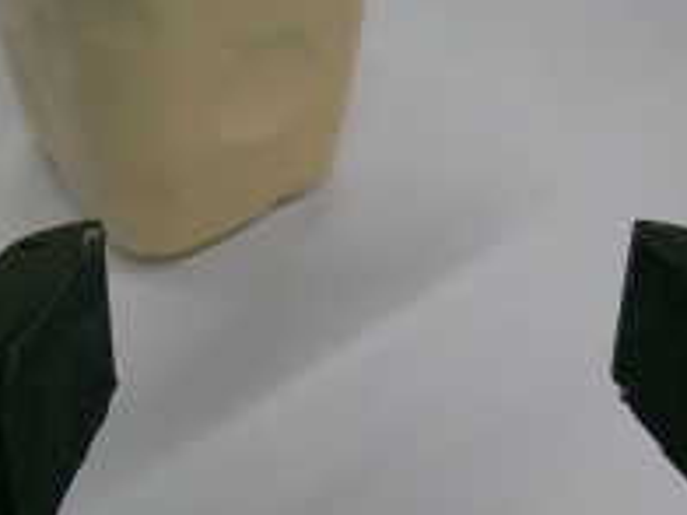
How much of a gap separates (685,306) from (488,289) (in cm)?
15.3

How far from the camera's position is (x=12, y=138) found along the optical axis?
0.255 m

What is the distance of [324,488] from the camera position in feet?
0.655

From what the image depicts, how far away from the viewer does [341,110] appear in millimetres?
226

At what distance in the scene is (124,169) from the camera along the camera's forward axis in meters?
0.193

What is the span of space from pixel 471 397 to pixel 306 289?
59 millimetres

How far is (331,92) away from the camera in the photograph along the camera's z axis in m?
0.214

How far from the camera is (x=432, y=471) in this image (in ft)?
0.678

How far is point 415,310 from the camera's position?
236 millimetres

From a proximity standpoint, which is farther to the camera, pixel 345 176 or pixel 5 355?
pixel 345 176

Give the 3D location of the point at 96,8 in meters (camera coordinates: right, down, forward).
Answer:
(-0.050, -0.050, 0.153)

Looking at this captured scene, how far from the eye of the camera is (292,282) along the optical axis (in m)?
0.236

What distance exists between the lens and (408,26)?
31.6 cm

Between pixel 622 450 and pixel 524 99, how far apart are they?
142 mm

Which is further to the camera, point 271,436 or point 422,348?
point 422,348

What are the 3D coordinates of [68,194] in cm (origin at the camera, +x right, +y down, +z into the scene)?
(-8.9, -2.0, 24.4)

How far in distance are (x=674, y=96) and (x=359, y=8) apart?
17.3 cm

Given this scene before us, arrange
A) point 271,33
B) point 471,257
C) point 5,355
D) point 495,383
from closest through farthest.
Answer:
point 5,355, point 271,33, point 495,383, point 471,257

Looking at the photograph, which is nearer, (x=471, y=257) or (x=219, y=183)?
(x=219, y=183)

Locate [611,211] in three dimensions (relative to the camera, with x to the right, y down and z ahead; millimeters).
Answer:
(94, -16, 271)

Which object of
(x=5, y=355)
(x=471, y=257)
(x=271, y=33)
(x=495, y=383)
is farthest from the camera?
(x=471, y=257)

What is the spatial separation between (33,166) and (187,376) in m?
0.094

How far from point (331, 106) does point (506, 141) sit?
9.1cm
